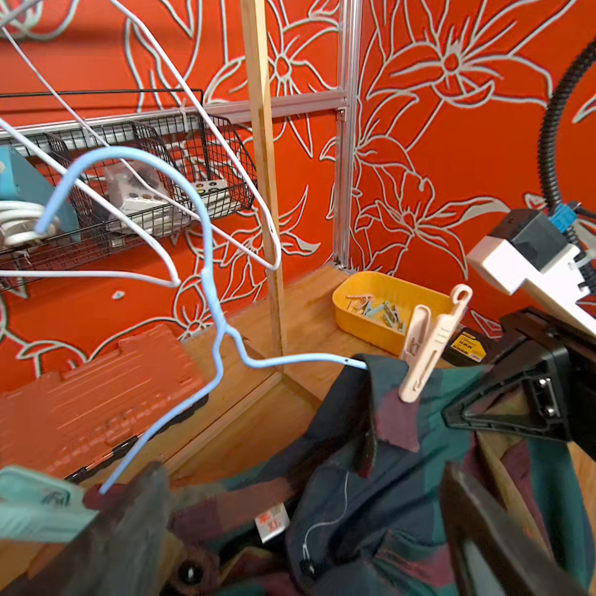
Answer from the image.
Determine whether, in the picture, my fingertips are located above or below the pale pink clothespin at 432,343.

Below

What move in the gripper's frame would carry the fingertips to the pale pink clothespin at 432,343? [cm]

7.8 cm right; 3.4 cm down; 10.8 cm forward

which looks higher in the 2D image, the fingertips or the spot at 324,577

The fingertips

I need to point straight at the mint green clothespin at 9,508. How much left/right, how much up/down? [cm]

12.9 cm left; 5.7 cm down

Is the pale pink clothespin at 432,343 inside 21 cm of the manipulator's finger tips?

Yes

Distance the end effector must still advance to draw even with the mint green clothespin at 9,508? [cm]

2.6 cm

